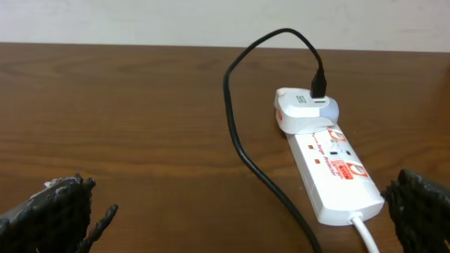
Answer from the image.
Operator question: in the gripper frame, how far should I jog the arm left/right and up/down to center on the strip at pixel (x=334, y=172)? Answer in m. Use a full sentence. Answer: The sideways and vertical offset from the gripper's axis to the strip at pixel (x=334, y=172) is 0.099 meters to the right and 0.126 meters down.
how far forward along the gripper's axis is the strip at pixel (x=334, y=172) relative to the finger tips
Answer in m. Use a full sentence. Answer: Counting only the direction the gripper points, the strip at pixel (x=334, y=172) is ahead of the jaw tips by 0.169 meters.
